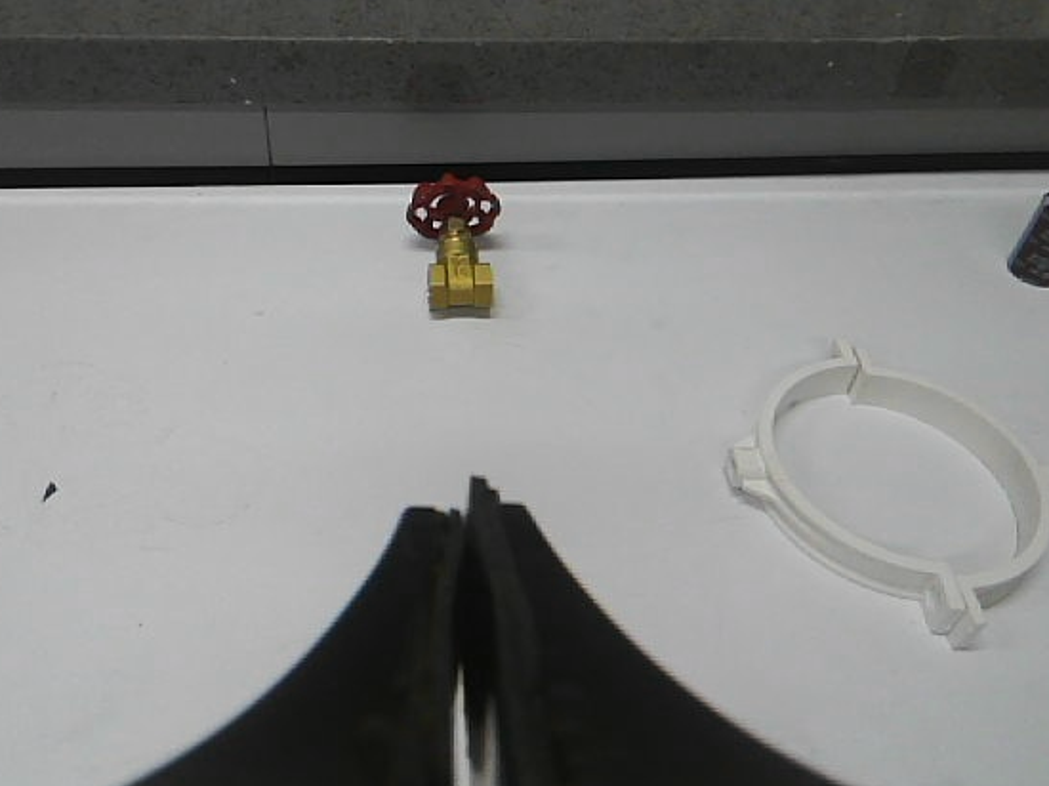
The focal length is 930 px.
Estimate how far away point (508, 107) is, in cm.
55.8
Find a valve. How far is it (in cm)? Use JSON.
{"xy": [452, 208], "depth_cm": 51.6}
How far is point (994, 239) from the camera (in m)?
0.550
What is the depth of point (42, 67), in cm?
50.9
